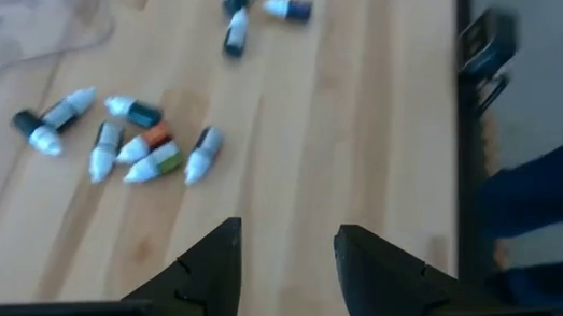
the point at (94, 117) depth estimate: 12 inches.
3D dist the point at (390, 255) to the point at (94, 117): 12 inches.
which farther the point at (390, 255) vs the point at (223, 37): The point at (223, 37).
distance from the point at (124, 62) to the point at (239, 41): 4 inches.
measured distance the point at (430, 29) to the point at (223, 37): 9 inches.
